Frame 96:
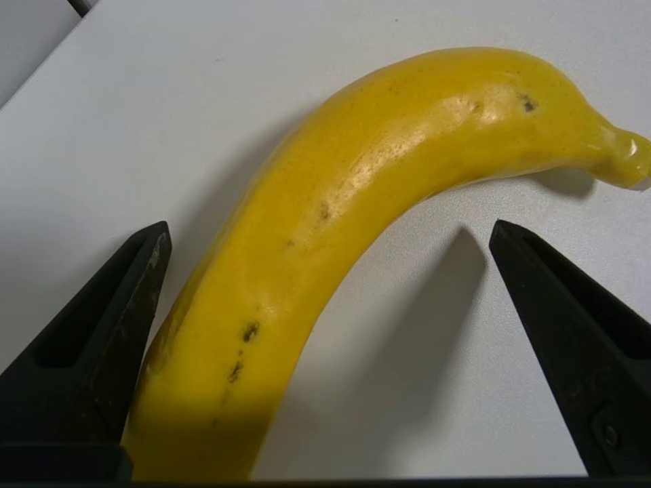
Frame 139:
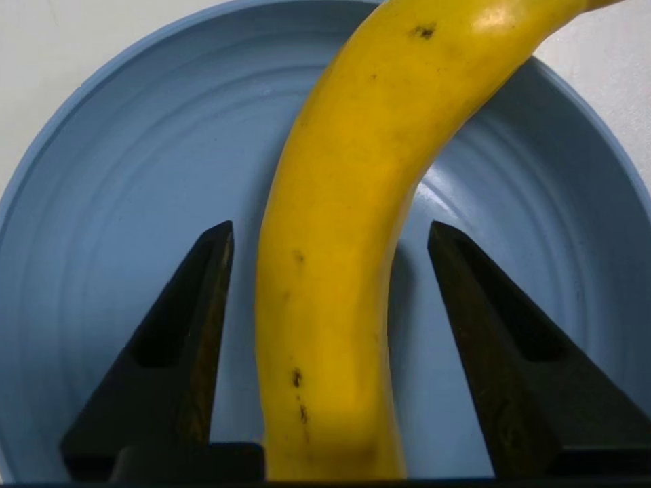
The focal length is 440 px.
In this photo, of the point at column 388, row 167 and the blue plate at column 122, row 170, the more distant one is the blue plate at column 122, row 170.
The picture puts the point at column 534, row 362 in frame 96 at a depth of 14.2 centimeters.
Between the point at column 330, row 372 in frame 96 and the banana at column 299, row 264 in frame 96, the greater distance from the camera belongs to the point at column 330, row 372 in frame 96.
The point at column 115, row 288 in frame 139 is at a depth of 14.1 centimeters.
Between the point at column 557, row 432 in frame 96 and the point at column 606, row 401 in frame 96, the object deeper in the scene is the point at column 557, row 432 in frame 96.
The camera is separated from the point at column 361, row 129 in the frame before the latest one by 10.2 centimeters.
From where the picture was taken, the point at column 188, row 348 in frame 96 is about 9.2 centimeters away.
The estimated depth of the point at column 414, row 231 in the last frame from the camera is 15.0 centimeters.
